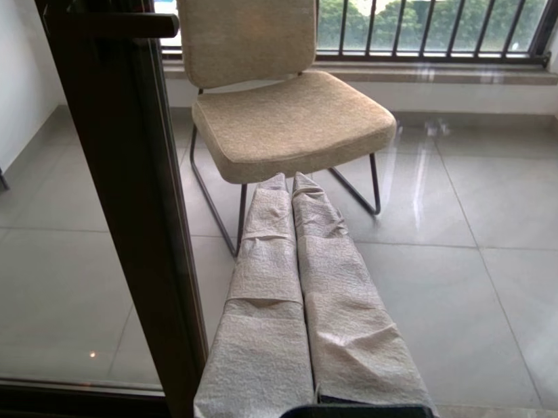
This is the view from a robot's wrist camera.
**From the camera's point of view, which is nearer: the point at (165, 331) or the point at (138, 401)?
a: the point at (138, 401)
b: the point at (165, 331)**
b

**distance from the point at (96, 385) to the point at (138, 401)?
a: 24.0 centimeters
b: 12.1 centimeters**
b

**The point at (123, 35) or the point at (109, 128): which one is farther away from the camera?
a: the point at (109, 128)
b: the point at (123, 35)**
a

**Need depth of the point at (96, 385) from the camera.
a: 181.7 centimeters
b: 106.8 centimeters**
b

